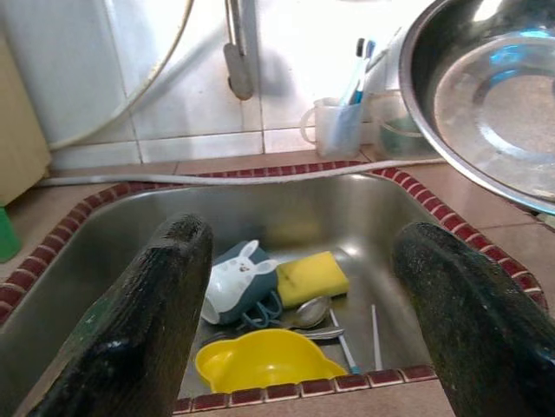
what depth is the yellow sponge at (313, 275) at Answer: about 48.8 cm
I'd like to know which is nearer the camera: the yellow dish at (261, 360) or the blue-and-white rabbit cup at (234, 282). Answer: the yellow dish
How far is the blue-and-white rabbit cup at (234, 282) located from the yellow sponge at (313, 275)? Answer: about 11.9 cm
